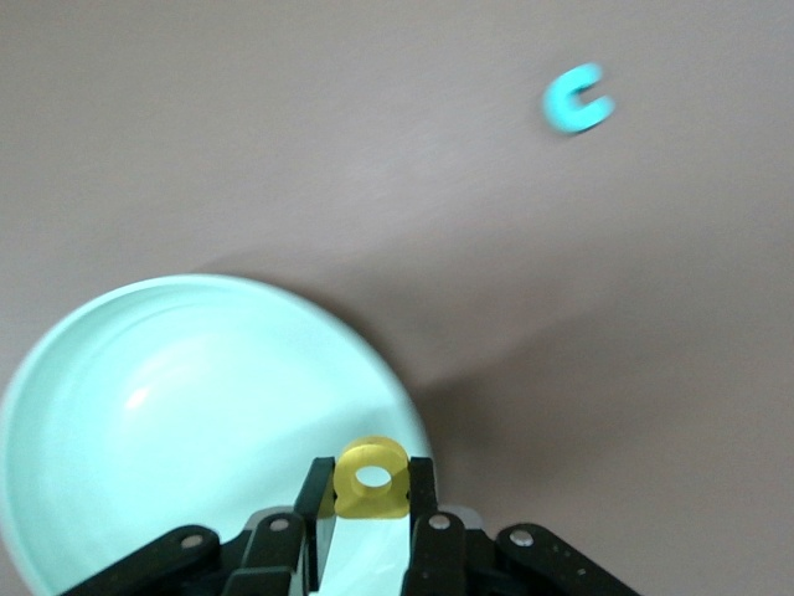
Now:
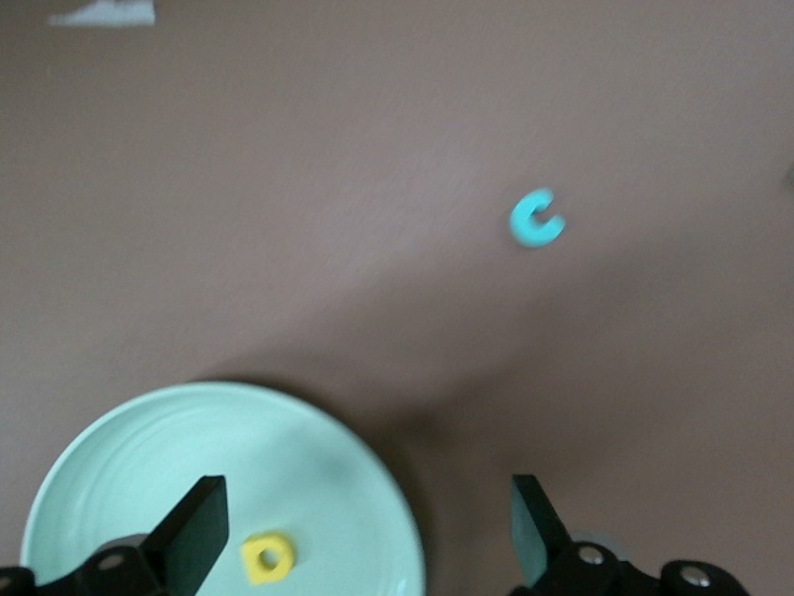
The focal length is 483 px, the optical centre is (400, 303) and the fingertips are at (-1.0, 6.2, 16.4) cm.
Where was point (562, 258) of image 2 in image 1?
[606, 149]
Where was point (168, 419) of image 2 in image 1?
[156, 314]
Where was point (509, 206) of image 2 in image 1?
[544, 84]
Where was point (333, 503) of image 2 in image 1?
[334, 423]
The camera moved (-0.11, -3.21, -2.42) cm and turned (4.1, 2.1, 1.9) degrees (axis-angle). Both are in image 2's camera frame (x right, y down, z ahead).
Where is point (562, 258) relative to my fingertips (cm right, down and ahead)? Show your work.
Same point in image 1: (606, 149)
Lens distortion: small
Corrected for the turn = (606, 149) rotated by (-4.1, -2.1, -1.9) degrees = (577, 182)
Shift in y = 182 - 258 = -76 px
Pixels from centre = 182 - 303 = -121 px
Depth = (focal length * move down - pixels from centre * move ahead) / shift = (483 * (-3.21) - (-121) * (-2.42)) / (-76) = (-1550.43 - 292.82) / (-76) = -1843.25 / (-76) = 24.3 cm
Right of the camera = (x - centre x) * depth / focal length = (562 - 400) * 24.3 / 483 = 8.2 cm
Down from the camera = (y - centre y) * depth / focal length = (258 - 303) * 24.3 / 483 = -2.3 cm
From the fingertips = (right, down, depth) - fingertips = (8.2, -2.3, 24.3) - (-1.0, 6.2, 16.4) = (9.2, -8.5, 7.9) cm
Is that point where the fingertips would close? no
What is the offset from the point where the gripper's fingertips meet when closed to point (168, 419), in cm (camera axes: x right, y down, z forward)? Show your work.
Same point in image 1: (156, 314)
Lens distortion: small
Corrected for the turn = (156, 314) rotated by (-4.1, -2.1, -1.9) degrees = (133, 358)
Shift in y = 358 - 419 = -61 px
Pixels from centre = 358 - 303 = 55 px
Depth = (focal length * move down - pixels from centre * move ahead) / shift = (483 * (-3.21) - 55 * (-2.42)) / (-61) = (-1550.43 - (-133.1)) / (-61) = -1417.33 / (-61) = 23.2 cm
Right of the camera = (x - centre x) * depth / focal length = (168 - 400) * 23.2 / 483 = -11.1 cm
Down from the camera = (y - centre y) * depth / focal length = (419 - 303) * 23.2 / 483 = 5.6 cm
From the fingertips = (right, down, depth) - fingertips = (-11.1, 5.6, 23.2) - (-1.0, 6.2, 16.4) = (-10.1, -0.6, 6.8) cm
Is that point where the fingertips would close? no
